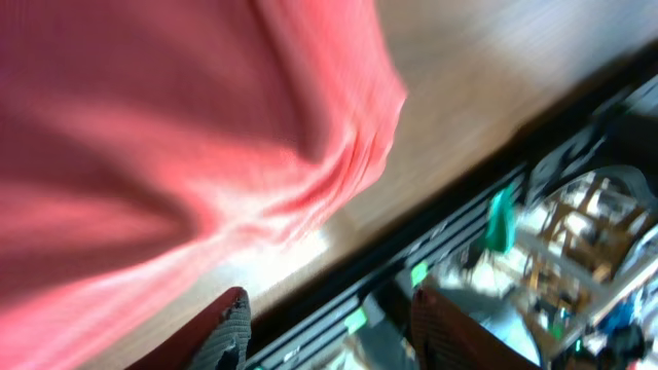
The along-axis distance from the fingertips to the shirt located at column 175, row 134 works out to 6.0 centimetres.
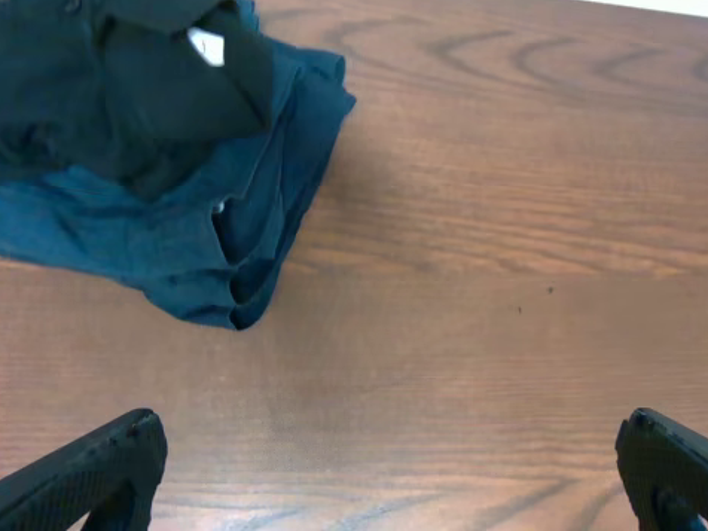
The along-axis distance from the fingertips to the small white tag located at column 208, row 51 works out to 31.4 centimetres.
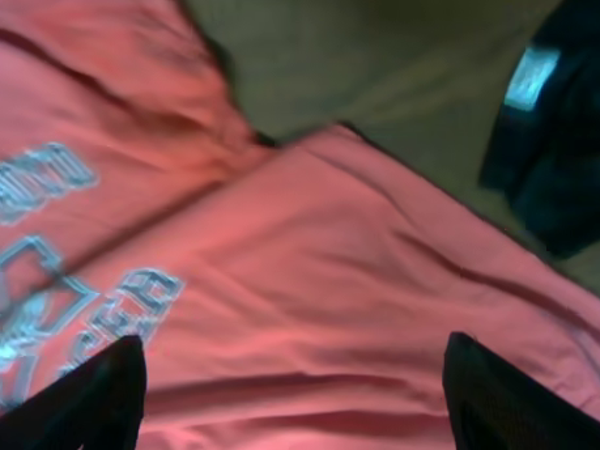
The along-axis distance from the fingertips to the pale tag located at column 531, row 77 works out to 24.8 centimetres.
